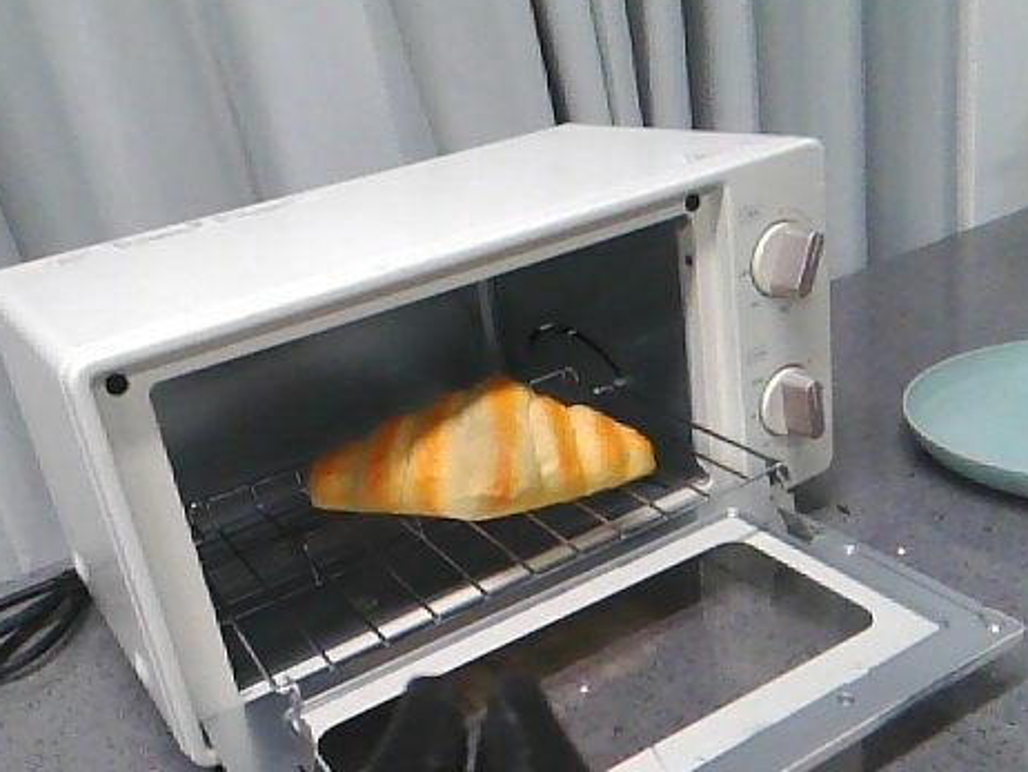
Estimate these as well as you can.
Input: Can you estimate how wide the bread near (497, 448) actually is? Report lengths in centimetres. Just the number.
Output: 5.8
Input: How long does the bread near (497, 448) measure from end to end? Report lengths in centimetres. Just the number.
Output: 14.1
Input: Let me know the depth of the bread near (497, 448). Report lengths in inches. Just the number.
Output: 18.2
